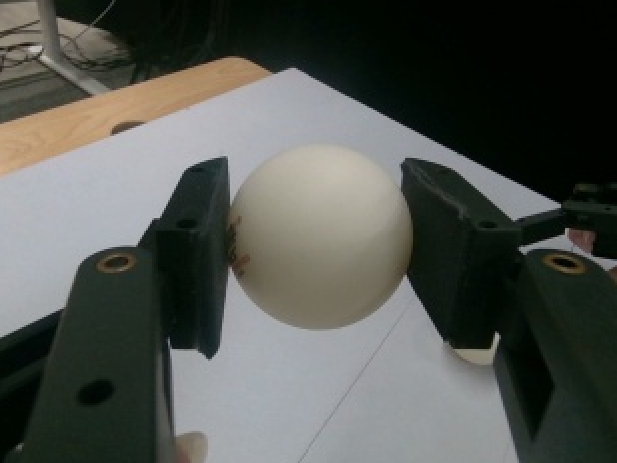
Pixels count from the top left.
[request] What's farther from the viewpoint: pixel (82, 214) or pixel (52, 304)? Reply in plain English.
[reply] That's pixel (82, 214).
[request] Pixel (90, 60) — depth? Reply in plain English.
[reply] That's 1917 millimetres.
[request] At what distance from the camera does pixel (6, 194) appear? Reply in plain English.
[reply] Estimated at 311 millimetres.
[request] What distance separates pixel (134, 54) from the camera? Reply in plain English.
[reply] Approximately 1939 millimetres.
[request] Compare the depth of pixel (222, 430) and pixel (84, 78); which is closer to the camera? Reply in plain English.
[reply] Pixel (222, 430), it seems.
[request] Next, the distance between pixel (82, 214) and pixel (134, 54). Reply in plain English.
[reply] It comes to 1916 millimetres.
